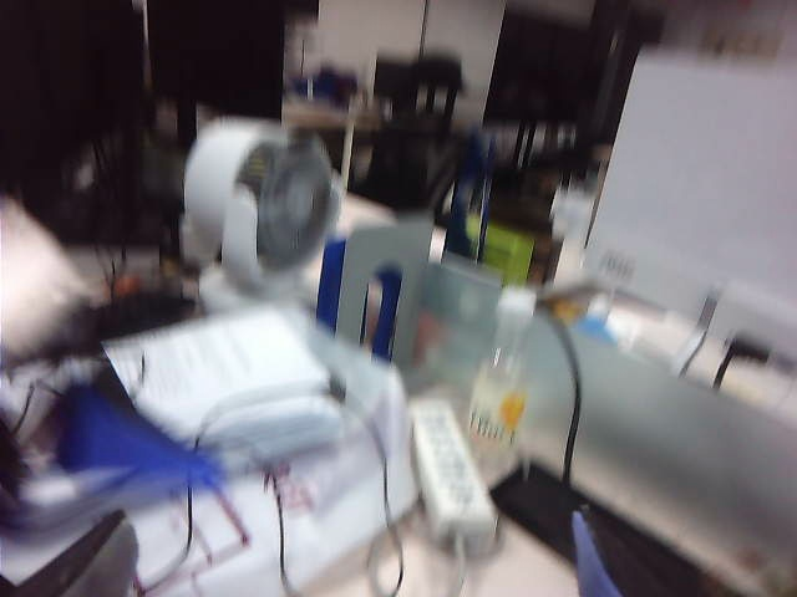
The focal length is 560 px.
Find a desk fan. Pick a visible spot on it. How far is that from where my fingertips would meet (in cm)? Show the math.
Where the fingertips would meet: pixel (352, 517), depth ≈ 9.6 cm
Desk fan: pixel (262, 192), depth ≈ 79.9 cm
Ahead = object depth − fingertip depth = 79.9 − 9.6 = 70.3 cm
Right of the fingertips ≈ -19.4 cm
Down from the fingertips ≈ -18.5 cm
Straight-line distance = √(ahead² + right² + down²) = √(70.3² + (-19.4)² + (-18.5)²) = 75.2 cm
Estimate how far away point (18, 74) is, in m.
0.711
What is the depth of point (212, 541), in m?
0.491
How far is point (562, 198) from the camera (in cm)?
106.7
